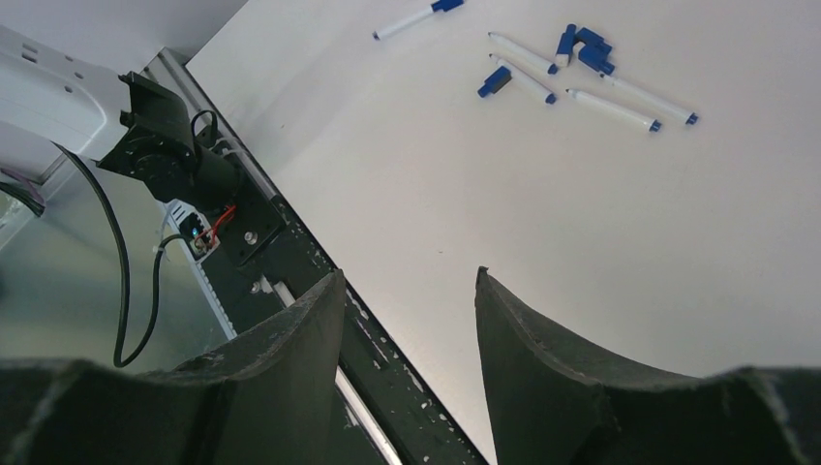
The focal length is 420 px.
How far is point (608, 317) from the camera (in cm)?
31.1
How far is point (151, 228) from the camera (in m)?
0.517
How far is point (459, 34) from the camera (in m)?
0.440
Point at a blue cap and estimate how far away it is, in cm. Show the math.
Location: (500, 77)
Edge pixels: (480, 95), (509, 70)
Apparent size = √((509 − 480)² + (95 − 70)²) = 38 px
Actual size ≈ 3.5 cm
Distance from the camera = focal length × actual size / apparent size = 420 × 3.5 / 38 = 38.7 cm
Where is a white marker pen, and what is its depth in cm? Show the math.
Location: (583, 97)
Edge pixels: (565, 90), (659, 127)
Apparent size = √((659 − 565)² + (127 − 90)²) = 101 px
Actual size ≈ 8.4 cm
Distance from the camera = focal length × actual size / apparent size = 420 × 8.4 / 101 = 34.9 cm
